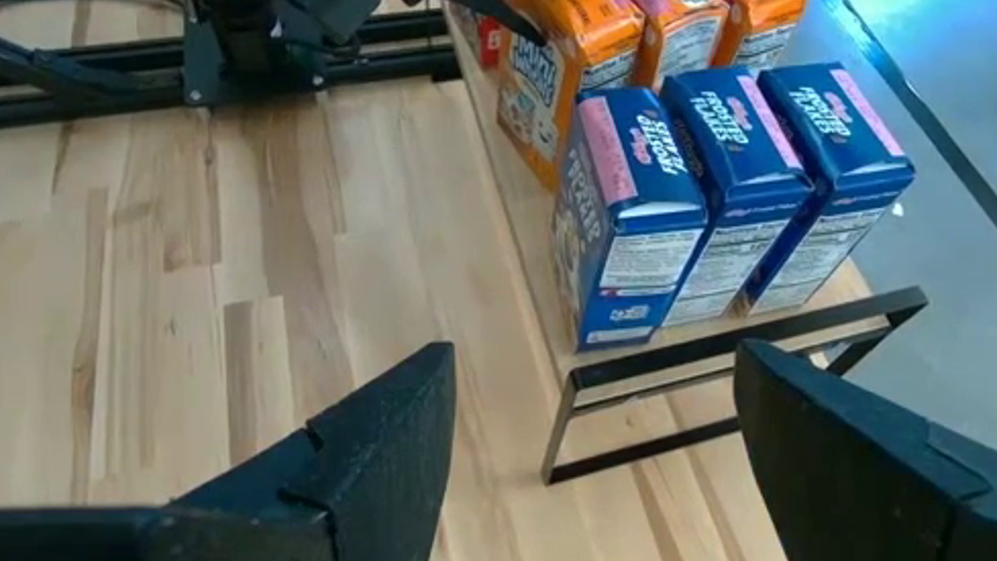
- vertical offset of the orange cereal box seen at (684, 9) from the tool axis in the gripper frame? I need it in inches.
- I'd say 2.1 inches up.
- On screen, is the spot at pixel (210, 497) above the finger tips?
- No.
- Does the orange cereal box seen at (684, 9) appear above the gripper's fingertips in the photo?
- Yes.
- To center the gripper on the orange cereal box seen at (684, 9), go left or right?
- Right, that's it.
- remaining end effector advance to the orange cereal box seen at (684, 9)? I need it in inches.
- About 9.8 inches, forward only.
